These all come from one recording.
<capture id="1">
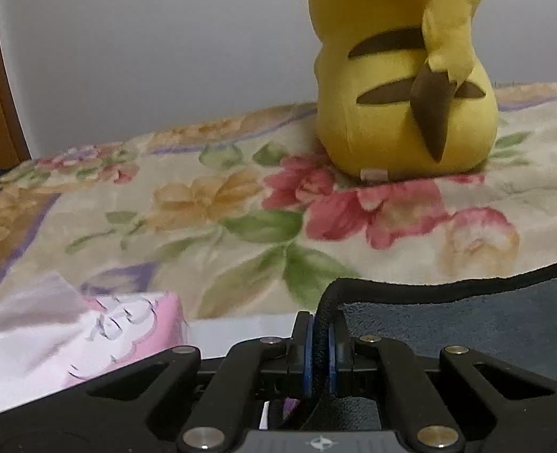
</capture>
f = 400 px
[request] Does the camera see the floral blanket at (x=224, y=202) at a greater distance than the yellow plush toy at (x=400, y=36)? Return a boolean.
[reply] True
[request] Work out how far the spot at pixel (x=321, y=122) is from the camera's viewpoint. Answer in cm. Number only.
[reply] 48.5
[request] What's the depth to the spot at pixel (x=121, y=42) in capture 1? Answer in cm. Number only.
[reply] 128.1
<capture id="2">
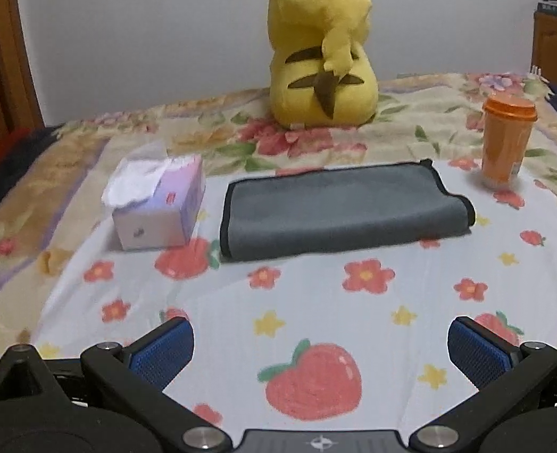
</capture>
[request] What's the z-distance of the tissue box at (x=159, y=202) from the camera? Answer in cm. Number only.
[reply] 45.7
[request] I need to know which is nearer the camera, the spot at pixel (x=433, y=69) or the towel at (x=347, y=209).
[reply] towel at (x=347, y=209)
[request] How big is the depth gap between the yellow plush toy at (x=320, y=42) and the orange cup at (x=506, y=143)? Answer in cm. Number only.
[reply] 25.4
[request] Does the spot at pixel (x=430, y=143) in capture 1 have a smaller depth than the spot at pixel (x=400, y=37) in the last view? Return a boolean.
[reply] True
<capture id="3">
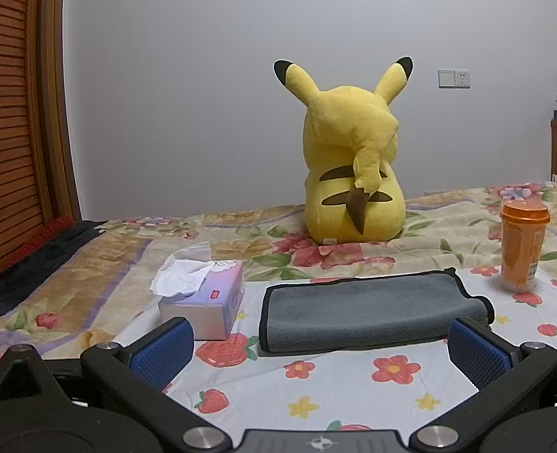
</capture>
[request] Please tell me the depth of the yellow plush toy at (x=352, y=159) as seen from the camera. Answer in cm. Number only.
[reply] 84.5
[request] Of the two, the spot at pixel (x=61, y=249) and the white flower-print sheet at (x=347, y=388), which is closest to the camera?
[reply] white flower-print sheet at (x=347, y=388)
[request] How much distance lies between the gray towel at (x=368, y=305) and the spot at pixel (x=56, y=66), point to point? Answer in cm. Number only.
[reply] 194.9
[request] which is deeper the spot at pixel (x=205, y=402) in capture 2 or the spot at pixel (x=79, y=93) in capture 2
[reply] spot at pixel (x=79, y=93) in capture 2
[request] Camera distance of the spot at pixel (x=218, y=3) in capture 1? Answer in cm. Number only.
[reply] 121.7
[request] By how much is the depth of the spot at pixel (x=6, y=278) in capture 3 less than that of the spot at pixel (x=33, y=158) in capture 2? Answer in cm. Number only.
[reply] 11.6
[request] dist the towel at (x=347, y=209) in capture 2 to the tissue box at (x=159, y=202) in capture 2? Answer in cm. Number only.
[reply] 23.0
